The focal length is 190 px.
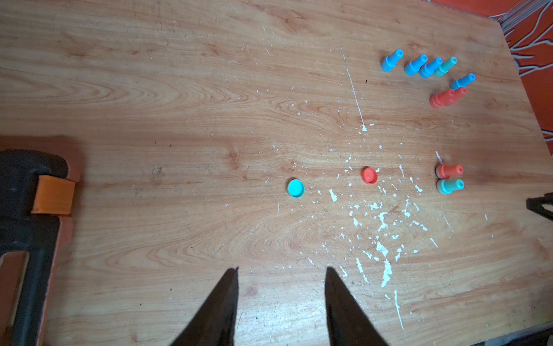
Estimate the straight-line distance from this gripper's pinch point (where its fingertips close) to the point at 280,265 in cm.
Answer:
18.8

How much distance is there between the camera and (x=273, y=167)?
29.8 cm

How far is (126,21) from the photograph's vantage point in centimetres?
29.7

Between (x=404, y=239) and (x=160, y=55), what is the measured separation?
1.561 ft

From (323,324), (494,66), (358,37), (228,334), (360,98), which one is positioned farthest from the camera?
(494,66)

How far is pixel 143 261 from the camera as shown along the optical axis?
0.762 feet

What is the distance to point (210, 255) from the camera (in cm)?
25.0

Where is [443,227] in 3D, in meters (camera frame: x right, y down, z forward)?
(0.293, 0.100, 0.346)

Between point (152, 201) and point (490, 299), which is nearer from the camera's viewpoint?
point (152, 201)

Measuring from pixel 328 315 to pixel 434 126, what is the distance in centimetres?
45.7

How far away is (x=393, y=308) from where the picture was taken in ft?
0.949

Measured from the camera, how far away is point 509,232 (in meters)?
0.380

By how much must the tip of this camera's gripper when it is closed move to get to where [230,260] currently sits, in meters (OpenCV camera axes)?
(-0.064, 0.064, 0.159)

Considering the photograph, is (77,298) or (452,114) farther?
(452,114)

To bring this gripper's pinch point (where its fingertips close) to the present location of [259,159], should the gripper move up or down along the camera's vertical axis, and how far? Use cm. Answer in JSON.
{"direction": "up", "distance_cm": 6.2}

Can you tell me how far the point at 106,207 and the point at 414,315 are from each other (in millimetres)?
452

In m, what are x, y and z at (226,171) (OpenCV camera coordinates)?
(-0.076, 0.005, 0.280)

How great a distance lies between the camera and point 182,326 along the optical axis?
226 mm

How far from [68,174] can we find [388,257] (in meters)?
0.434

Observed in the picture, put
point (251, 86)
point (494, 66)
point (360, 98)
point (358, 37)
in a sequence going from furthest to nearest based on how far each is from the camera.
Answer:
point (494, 66)
point (358, 37)
point (360, 98)
point (251, 86)

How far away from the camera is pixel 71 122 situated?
9.77 inches

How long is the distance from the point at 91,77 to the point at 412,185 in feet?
1.731

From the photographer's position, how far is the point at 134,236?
23.6cm

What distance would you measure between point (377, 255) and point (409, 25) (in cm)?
49.9

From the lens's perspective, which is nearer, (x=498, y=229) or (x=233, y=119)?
(x=233, y=119)

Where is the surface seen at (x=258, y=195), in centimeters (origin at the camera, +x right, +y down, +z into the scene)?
(-3.0, 3.7, 28.3)

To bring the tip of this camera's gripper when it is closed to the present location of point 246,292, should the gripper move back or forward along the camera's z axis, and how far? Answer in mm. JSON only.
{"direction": "forward", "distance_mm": 155}
